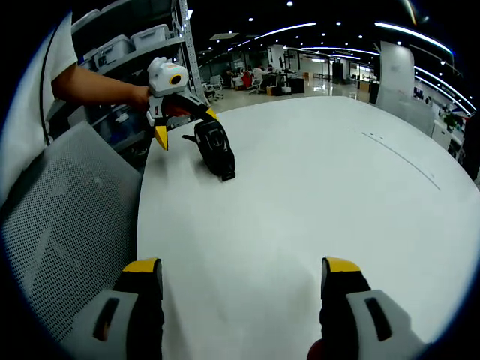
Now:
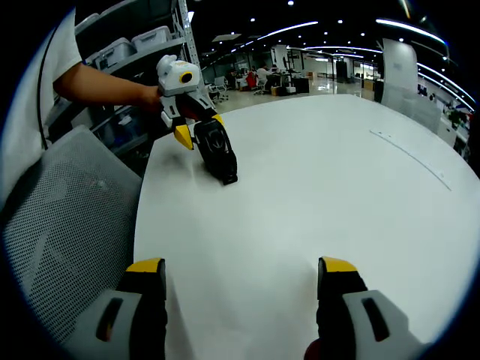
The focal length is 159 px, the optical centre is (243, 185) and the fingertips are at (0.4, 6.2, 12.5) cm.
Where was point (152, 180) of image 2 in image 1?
[152, 177]
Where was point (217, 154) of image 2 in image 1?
[216, 152]
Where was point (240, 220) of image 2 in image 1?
[238, 215]
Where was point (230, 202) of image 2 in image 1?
[228, 198]
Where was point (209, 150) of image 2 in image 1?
[209, 148]
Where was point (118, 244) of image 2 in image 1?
[120, 240]
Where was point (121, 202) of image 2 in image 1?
[122, 199]
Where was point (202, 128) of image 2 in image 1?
[202, 127]
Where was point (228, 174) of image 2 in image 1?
[226, 171]
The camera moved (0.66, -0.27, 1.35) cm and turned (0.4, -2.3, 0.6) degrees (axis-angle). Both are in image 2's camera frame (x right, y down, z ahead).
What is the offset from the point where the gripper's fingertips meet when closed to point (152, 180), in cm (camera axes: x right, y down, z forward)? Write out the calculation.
In image 1: (152, 177)
Lens distortion: too large to triangulate
Estimated depth: about 29.4 cm
Right of the camera: about -19.0 cm
Down from the camera: about -1.0 cm
From the fingertips = (right, down, depth) - fingertips = (-19.0, -1.0, 29.4) - (0.4, 6.2, 12.5) = (-19.4, -7.2, 16.9) cm
Between the fingers? no
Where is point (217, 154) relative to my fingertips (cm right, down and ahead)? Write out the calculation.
In image 1: (216, 152)
Lens distortion: small
Corrected for the turn = (216, 152) rotated by (-0.4, 2.3, -0.6) degrees = (222, 154)
Parallax in x = 222 - 217 = 5 px, too small to triangulate
Estimated depth: about 22.6 cm
Right of the camera = (x - centre x) * depth / focal length = (217 - 243) * 22.6 / 159 = -3.7 cm
Down from the camera = (y - centre y) * depth / focal length = (154 - 185) * 22.6 / 159 = -4.4 cm
From the fingertips = (right, down, depth) - fingertips = (-3.7, -4.4, 22.6) - (0.4, 6.2, 12.5) = (-4.1, -10.6, 10.1) cm
Between the fingers? no
